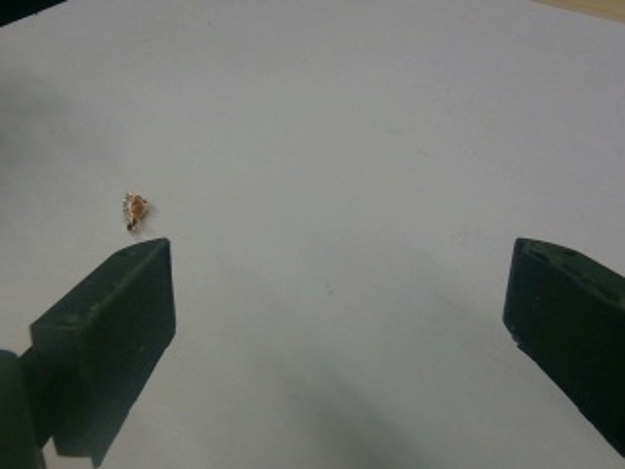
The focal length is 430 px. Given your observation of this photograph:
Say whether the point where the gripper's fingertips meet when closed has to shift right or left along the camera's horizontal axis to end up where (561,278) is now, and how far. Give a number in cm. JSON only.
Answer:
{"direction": "right", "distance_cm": 4.1}

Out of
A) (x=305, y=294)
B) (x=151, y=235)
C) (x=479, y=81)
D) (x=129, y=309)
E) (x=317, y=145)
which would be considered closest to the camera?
(x=129, y=309)

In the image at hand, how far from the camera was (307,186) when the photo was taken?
0.213 metres

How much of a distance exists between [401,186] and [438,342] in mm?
81

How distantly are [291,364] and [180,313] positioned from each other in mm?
52

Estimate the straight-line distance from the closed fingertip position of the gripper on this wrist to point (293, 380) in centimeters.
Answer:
6.3

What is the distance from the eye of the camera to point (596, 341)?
0.240ft

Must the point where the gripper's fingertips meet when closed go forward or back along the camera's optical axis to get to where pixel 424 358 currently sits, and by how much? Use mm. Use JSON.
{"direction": "forward", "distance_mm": 42}

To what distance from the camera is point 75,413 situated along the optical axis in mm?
63

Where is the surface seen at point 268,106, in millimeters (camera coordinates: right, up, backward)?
(-27, 78, -258)

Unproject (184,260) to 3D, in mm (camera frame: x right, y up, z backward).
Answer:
(-58, -12, -190)

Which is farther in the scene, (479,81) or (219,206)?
(479,81)

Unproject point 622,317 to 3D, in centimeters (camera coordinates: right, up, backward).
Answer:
(4.9, -1.3, -6.8)

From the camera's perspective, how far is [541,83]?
0.251 metres

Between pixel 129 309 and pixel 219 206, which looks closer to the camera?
pixel 129 309

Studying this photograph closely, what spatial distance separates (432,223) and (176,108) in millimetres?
174

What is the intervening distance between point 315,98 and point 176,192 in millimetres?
104

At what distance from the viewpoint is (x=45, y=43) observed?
1.099 feet

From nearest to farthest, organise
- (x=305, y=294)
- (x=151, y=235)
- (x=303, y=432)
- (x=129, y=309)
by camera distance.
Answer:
(x=129, y=309) < (x=303, y=432) < (x=305, y=294) < (x=151, y=235)

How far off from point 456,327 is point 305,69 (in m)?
0.196

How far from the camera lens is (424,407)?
0.145 meters

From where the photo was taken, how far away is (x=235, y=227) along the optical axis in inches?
7.89

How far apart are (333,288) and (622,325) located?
0.115 meters

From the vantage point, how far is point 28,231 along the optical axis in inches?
8.21

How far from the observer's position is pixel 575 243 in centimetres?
18.0

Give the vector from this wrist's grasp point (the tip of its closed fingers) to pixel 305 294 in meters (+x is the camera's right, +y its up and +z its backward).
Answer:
(-0.008, -0.018, -0.063)

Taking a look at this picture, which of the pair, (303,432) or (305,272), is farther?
(305,272)
